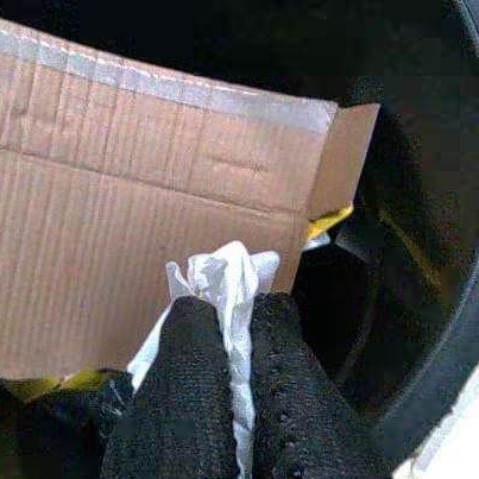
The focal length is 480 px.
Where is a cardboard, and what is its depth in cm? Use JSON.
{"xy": [89, 166], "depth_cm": 24.4}
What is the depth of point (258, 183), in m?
0.252
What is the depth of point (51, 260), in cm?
24.2
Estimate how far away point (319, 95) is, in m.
0.252
